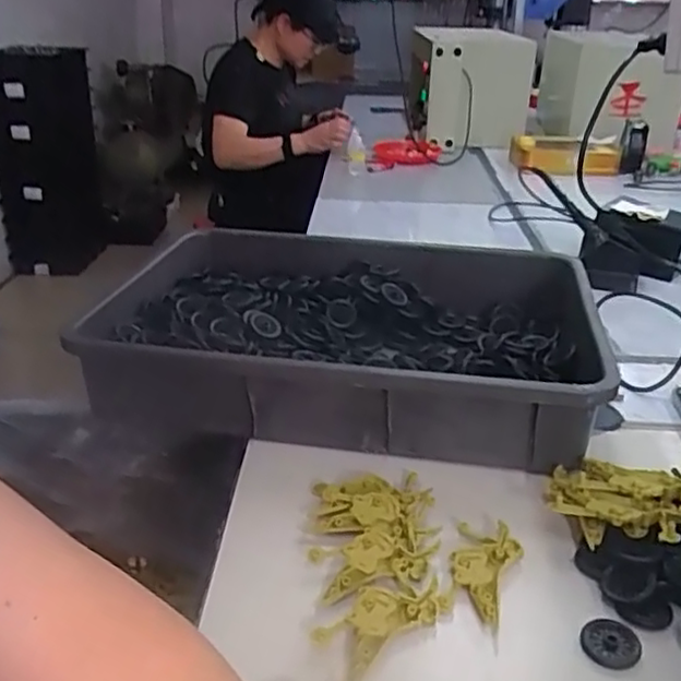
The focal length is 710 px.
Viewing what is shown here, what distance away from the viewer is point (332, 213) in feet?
4.946

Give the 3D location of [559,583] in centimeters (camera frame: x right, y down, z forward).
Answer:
(16.2, 18.0, 52.5)

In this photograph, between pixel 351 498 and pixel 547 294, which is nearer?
pixel 351 498

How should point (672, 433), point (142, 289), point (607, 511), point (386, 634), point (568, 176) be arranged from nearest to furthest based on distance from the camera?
point (386, 634)
point (607, 511)
point (672, 433)
point (142, 289)
point (568, 176)

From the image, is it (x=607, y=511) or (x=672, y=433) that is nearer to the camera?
(x=607, y=511)

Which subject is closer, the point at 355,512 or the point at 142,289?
the point at 355,512

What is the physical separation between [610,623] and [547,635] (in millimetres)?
45

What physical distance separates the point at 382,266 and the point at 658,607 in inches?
20.38

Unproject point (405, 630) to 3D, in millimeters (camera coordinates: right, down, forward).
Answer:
(44, 195, 478)

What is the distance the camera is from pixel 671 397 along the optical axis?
77.7 centimetres

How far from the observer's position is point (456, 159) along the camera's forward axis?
1.866 metres

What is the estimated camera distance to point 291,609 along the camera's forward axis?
0.498 metres

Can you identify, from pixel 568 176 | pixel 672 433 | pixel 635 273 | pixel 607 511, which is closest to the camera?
pixel 607 511

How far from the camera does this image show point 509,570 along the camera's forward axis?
1.747 feet

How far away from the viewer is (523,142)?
176.8 centimetres

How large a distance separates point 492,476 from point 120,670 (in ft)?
1.374

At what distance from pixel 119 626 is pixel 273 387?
342 millimetres

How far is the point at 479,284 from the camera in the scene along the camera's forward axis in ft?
2.957

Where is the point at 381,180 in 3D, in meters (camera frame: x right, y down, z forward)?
(0.096, -0.375, 1.674)

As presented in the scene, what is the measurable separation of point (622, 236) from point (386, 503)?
681 mm

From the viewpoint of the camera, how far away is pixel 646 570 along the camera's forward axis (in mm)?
502

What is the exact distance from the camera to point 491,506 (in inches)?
23.85

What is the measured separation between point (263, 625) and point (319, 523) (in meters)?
0.106
